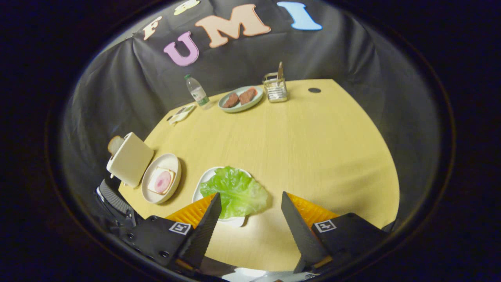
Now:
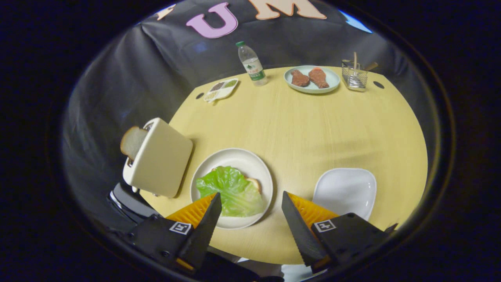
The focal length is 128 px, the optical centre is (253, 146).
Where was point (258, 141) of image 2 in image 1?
[185, 150]
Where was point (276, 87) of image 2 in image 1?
[215, 110]
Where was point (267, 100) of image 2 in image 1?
[203, 120]
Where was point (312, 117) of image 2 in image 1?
[224, 131]
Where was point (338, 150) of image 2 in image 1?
[231, 153]
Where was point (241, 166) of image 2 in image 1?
[171, 166]
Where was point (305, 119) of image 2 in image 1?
[218, 133]
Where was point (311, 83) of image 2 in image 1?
[239, 103]
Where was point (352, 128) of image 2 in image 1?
[252, 135]
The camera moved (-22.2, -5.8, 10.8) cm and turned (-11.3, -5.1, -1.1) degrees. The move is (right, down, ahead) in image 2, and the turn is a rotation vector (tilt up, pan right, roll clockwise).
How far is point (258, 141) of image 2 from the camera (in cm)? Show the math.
In image 1: (185, 150)
Lens distortion: too large to triangulate
Depth by eye ≈ 33.5 cm
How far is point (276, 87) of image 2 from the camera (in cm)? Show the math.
In image 1: (215, 110)
Lens distortion: too large to triangulate
Depth by eye ≈ 43.5 cm
